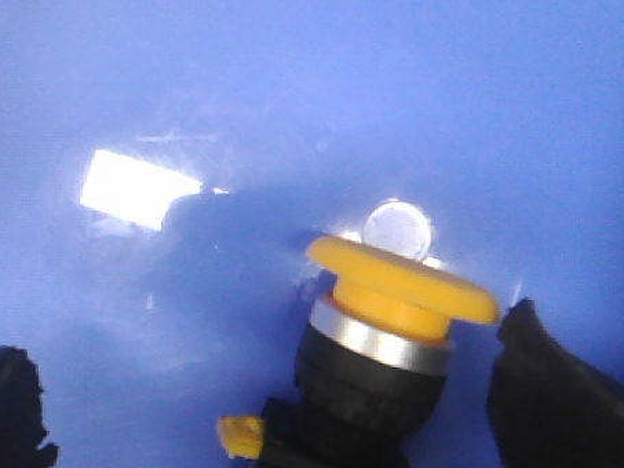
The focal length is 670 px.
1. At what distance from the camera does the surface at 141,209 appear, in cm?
about 15.1 cm
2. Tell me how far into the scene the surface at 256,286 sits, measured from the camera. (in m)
about 0.153 m
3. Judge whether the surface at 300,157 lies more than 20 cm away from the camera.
no
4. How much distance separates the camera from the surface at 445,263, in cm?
about 15.6 cm
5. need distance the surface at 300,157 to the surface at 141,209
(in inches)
about 1.5 in
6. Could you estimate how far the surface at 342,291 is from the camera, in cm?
about 13.0 cm
